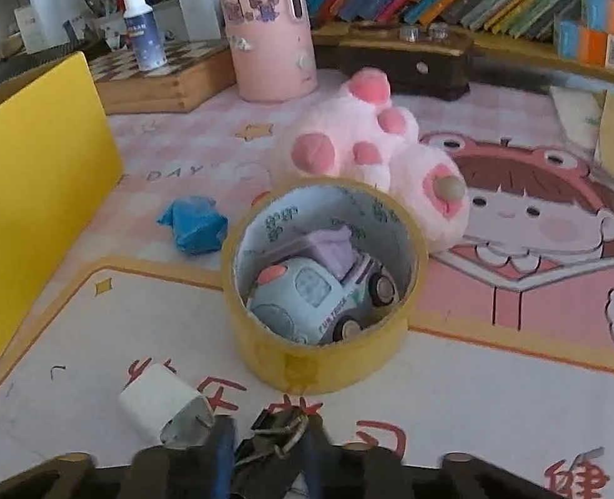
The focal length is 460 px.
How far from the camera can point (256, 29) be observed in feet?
1.34

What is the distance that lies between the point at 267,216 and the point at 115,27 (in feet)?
2.46

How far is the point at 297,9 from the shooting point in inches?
15.94

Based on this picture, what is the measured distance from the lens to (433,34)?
41.9 centimetres

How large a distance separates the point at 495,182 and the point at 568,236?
6.9cm

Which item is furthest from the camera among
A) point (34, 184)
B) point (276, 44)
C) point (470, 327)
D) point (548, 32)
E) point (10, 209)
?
point (548, 32)

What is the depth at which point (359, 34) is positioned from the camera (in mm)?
436

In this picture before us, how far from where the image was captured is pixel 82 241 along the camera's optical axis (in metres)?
0.31

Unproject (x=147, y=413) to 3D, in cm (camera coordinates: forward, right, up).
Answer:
(16.4, -6.1, -6.2)

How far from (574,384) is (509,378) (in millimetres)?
32

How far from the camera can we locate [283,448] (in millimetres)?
158

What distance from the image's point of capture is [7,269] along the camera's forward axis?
237mm

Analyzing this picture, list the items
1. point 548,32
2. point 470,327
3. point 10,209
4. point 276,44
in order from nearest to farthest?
point 470,327
point 10,209
point 276,44
point 548,32

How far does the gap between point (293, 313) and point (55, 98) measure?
9.48 inches

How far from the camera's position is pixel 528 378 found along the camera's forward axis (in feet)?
0.61

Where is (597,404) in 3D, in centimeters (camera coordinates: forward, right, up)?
(16.9, 13.0, -6.2)

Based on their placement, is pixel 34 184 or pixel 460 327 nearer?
pixel 460 327

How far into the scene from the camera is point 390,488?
0.07m

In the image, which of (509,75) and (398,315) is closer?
(398,315)

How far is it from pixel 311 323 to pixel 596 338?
0.14 meters

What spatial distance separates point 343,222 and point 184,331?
0.10 meters

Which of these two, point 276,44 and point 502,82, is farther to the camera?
point 502,82

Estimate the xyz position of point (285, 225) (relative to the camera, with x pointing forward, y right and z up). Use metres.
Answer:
(0.203, -0.009, 0.010)
